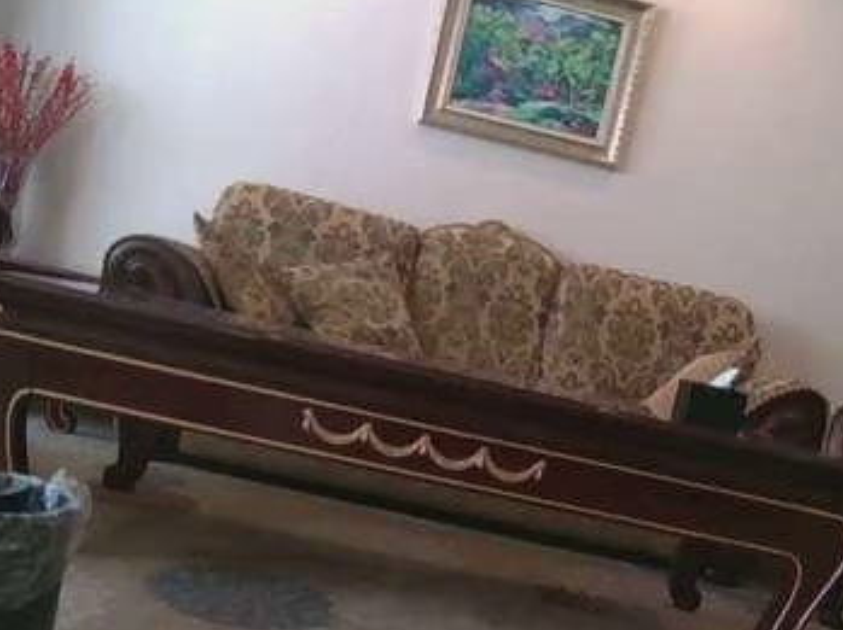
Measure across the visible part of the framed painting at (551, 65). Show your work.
True span ≈ 77.7 cm
Edges: (440, 39), (635, 85)
Span in pixels = √((635 - 440)² + (85 - 39)²) = 200 px
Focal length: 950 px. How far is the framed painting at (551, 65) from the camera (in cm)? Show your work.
Distance from the camera = focal length × true span / span in pixels = 950 × 77.7 / 200 = 369.1 cm
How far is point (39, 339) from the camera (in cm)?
169.5
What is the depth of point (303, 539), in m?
2.33
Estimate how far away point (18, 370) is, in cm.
170.3
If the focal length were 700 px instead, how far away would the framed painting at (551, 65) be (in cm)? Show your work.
Distance from the camera = focal length × true span / span in pixels = 700 × 77.7 / 200 = 271.9 cm
